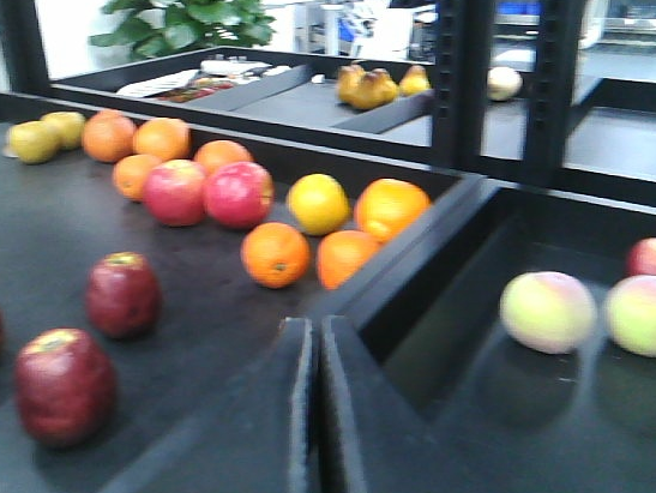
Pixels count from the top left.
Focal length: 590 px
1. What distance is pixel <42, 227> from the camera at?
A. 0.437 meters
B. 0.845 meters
B
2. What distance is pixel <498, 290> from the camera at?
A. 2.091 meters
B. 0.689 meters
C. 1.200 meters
B
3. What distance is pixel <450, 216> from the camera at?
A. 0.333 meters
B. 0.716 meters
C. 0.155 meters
B
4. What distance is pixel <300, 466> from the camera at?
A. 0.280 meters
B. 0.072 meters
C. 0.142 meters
B
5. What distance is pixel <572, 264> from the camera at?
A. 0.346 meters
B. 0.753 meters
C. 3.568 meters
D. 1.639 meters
B
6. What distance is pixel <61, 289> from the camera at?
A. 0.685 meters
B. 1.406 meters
A
